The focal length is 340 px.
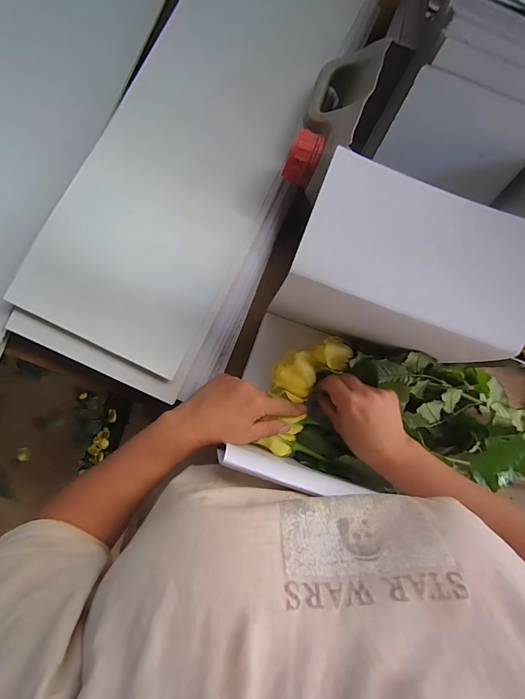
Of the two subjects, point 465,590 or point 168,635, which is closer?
point 168,635

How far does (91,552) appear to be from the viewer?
24.9 centimetres

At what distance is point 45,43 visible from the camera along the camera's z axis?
1.432 ft

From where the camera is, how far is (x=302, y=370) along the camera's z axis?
38.8 cm

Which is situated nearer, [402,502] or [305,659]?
[305,659]

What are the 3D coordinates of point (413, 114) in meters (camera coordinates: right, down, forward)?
(0.165, -0.262, 0.372)

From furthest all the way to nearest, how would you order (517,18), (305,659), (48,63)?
(48,63) > (517,18) > (305,659)

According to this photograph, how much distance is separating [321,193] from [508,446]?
1.338 feet

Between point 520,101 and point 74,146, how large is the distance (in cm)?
58.5

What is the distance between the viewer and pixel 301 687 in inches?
6.54

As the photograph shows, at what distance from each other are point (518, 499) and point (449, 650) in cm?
41.5

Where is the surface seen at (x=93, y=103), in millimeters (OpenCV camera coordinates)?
(-272, -394, 504)

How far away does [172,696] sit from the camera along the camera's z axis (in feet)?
0.519

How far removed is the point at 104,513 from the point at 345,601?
0.196m

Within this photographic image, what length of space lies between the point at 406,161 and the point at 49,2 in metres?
0.525

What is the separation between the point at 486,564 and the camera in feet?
0.743

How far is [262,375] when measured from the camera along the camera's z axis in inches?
17.50

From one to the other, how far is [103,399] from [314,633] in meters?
1.215

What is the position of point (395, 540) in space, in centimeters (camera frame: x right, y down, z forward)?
(8.8, 12.8, 24.1)

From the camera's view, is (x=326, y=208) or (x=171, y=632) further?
(x=326, y=208)

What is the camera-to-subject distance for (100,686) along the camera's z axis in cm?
16.4

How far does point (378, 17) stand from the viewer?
1.518 ft

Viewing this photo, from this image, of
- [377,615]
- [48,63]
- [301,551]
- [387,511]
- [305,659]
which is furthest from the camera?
[48,63]
